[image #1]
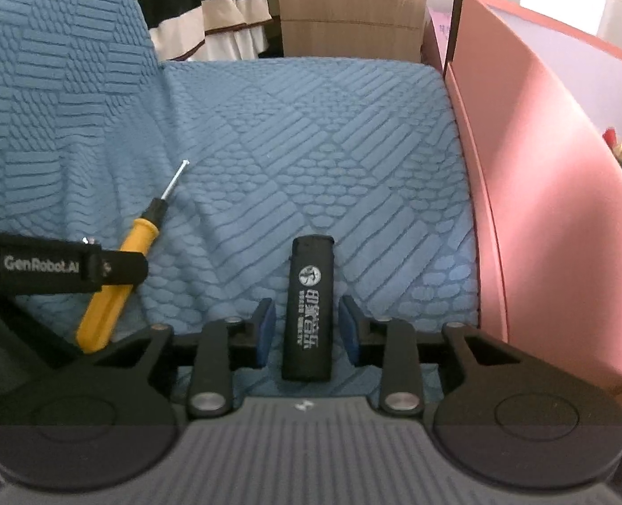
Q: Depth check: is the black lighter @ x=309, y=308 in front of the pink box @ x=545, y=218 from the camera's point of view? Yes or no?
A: No.
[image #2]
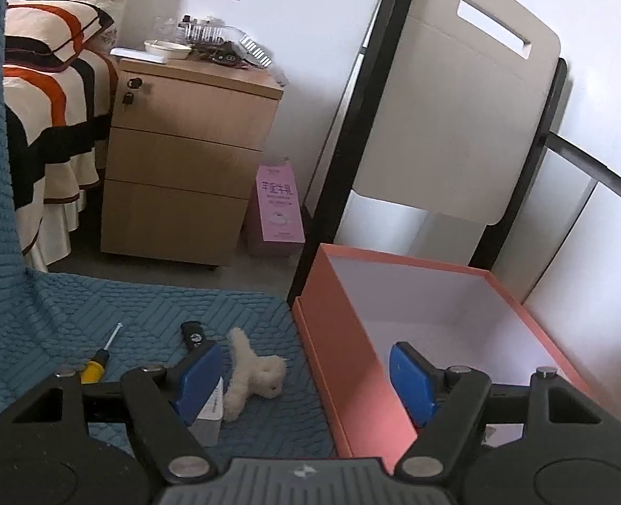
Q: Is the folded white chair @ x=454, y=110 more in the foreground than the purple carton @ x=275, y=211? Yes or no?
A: Yes.
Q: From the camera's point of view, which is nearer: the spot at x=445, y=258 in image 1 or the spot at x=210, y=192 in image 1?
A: The spot at x=445, y=258 in image 1.
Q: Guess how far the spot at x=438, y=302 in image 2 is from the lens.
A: Approx. 61 centimeters.
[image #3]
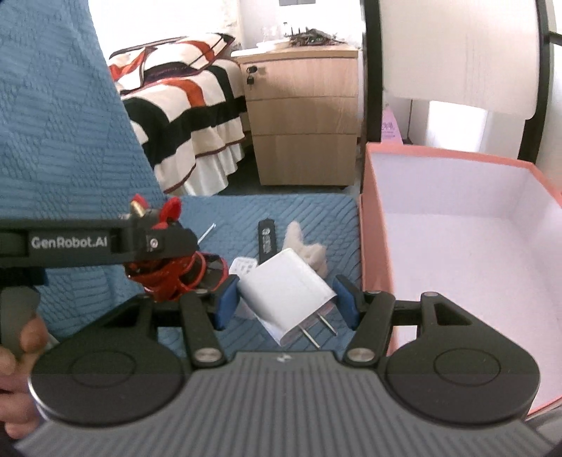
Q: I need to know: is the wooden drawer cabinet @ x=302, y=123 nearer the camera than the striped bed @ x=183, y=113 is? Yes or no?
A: No.
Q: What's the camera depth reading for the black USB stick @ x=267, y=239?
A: Approx. 37 centimeters.
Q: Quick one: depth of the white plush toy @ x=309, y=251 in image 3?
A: Approx. 30 centimeters.
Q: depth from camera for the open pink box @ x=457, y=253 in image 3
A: Approx. 32 centimeters.
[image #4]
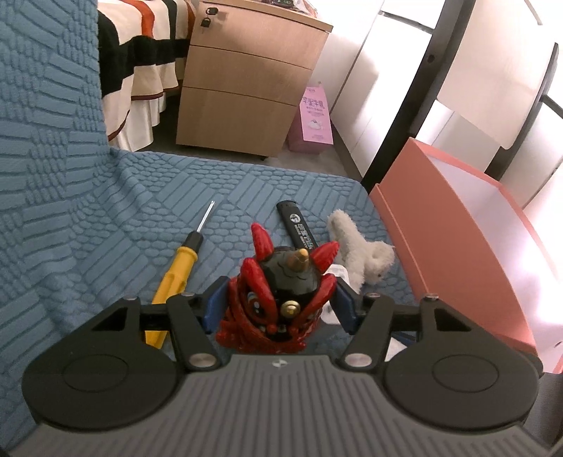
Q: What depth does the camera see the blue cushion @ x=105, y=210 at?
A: Approx. 23 centimeters.
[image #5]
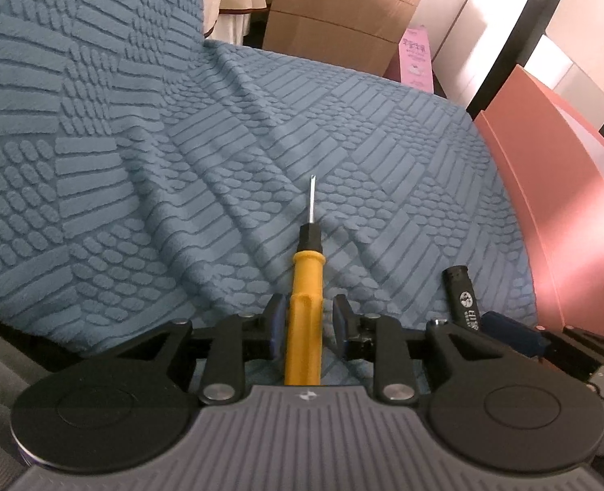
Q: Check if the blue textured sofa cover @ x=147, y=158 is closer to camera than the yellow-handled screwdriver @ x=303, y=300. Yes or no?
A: No.
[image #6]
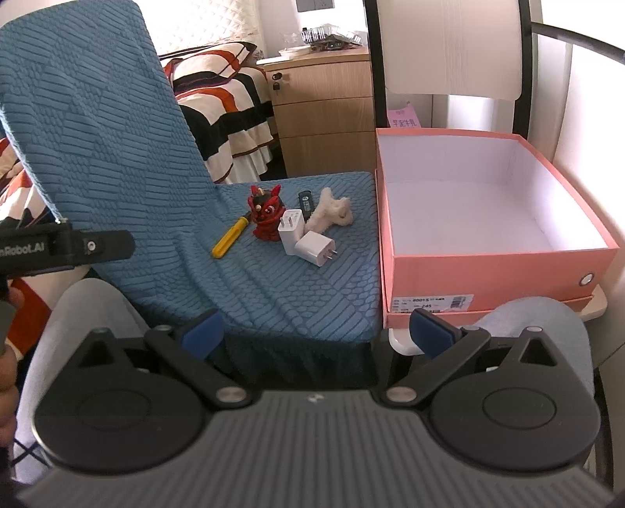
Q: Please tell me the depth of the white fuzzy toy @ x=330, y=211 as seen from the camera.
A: Approx. 47 centimeters.
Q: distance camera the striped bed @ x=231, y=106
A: Approx. 84 centimeters.
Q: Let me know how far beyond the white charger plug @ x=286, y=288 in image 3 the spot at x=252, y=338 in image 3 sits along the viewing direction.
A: Approx. 14 centimeters.
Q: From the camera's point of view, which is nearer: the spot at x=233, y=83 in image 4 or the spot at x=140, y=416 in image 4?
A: The spot at x=140, y=416 in image 4.
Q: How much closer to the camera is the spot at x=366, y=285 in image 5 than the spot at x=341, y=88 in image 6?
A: 79 centimeters.
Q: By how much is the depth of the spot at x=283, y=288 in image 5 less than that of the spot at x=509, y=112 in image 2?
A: 33 centimeters.
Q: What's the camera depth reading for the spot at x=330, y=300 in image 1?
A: Approx. 17 centimeters.
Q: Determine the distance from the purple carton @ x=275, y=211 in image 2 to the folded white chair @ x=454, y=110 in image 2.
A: Approx. 93 centimeters.
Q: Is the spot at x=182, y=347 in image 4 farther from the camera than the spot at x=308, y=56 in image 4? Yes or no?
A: No.
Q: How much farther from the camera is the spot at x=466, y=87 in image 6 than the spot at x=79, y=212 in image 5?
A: 31 centimeters.
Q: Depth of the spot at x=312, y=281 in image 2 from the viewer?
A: Approx. 50 centimeters.
